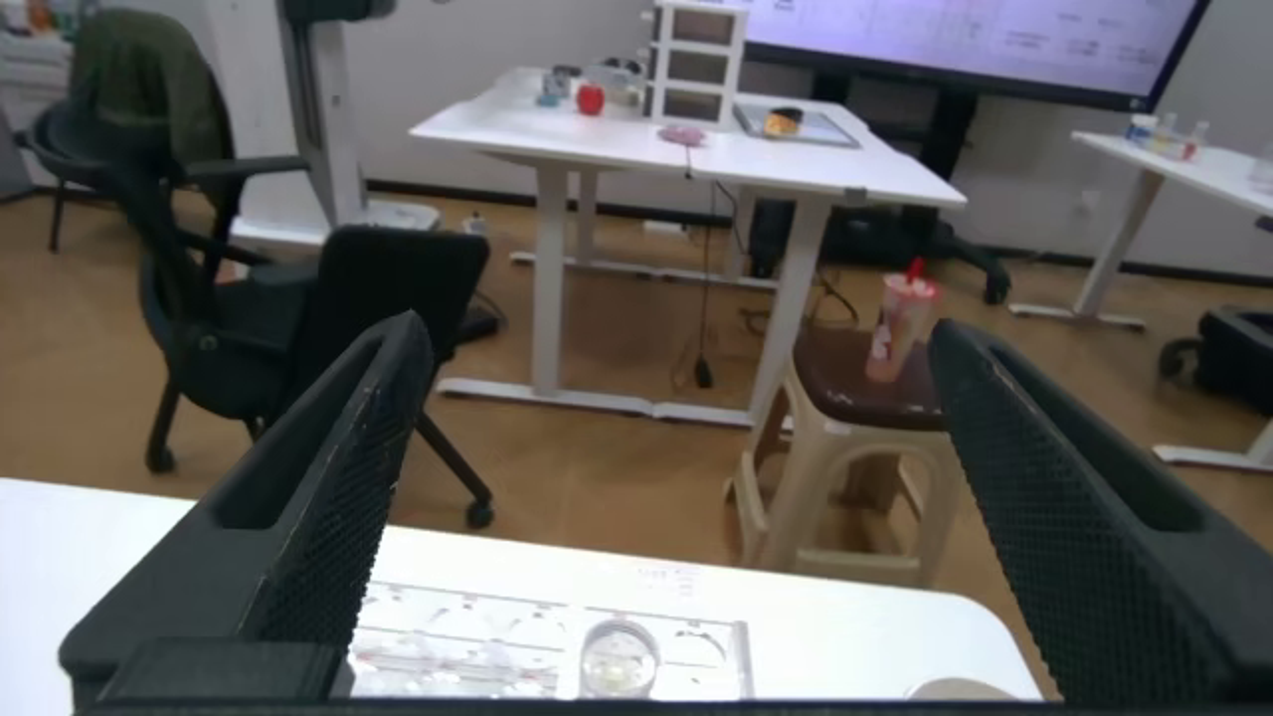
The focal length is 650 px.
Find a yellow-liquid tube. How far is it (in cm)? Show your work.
Location: (617, 653)
Edge pixels: (581, 659), (659, 659)
Size in pixels = 659 - 581 = 78 px
Physical size ≈ 3.5 cm
Depth = focal length · physical size / size in pixels = 650 · 3.5 / 78 = 29.2 cm
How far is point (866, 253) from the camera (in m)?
2.89
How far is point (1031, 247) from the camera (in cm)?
313.9
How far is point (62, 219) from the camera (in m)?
2.50
